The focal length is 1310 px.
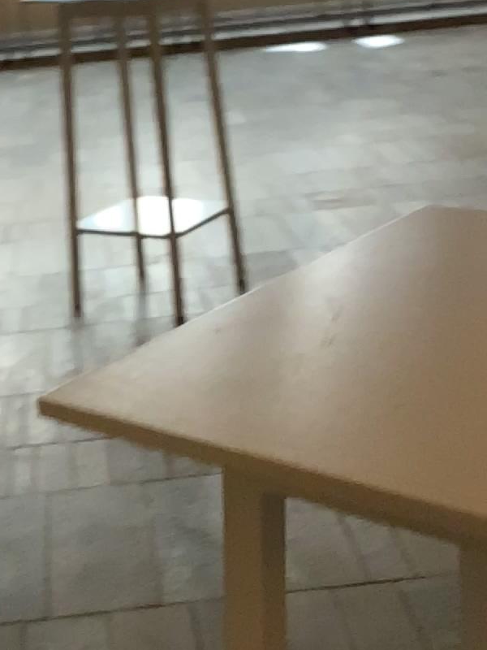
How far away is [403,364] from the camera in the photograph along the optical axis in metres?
0.97

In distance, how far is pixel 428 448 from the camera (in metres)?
0.84

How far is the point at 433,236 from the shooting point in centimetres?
128

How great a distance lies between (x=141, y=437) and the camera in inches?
36.7

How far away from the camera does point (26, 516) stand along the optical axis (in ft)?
10.9

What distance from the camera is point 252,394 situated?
94cm

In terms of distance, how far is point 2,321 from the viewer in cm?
472
